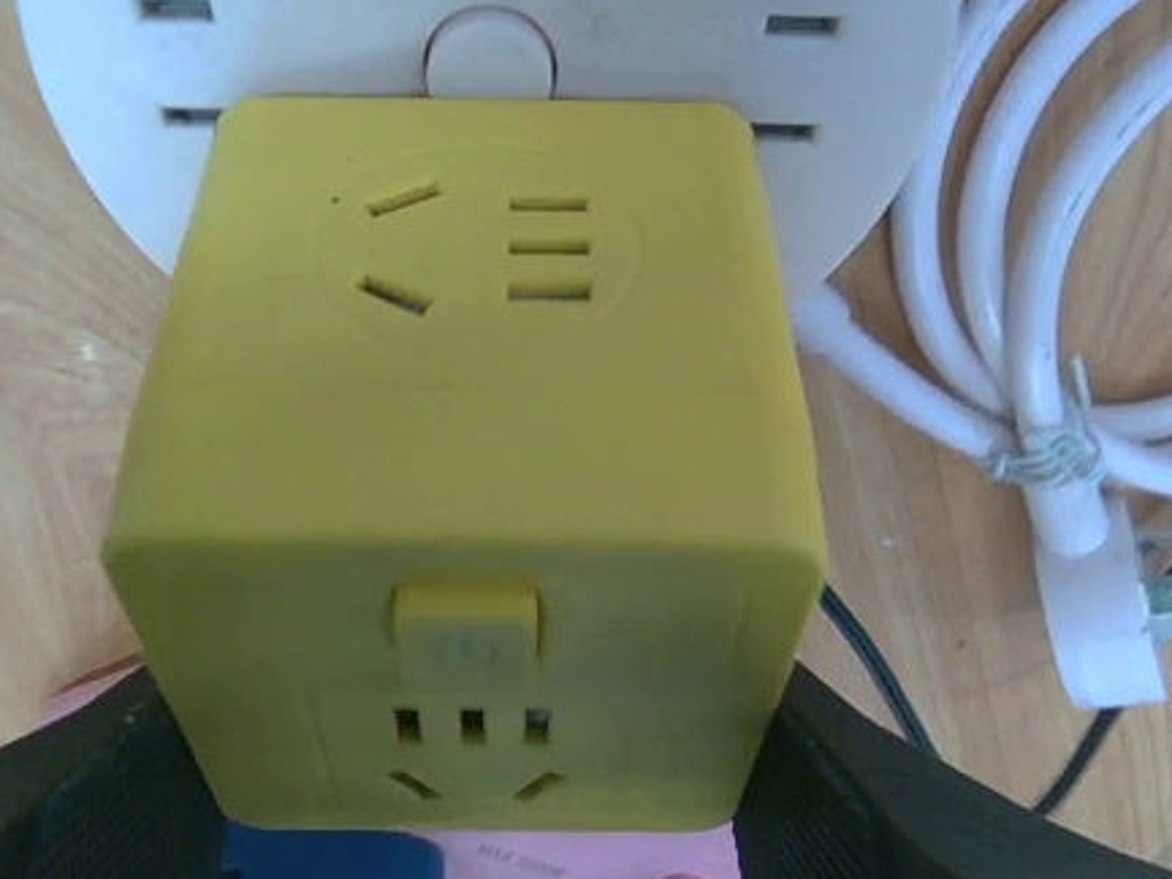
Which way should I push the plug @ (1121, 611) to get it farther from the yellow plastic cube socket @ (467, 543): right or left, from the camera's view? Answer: Right
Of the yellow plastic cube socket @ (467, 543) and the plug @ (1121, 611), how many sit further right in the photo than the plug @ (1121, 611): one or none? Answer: None
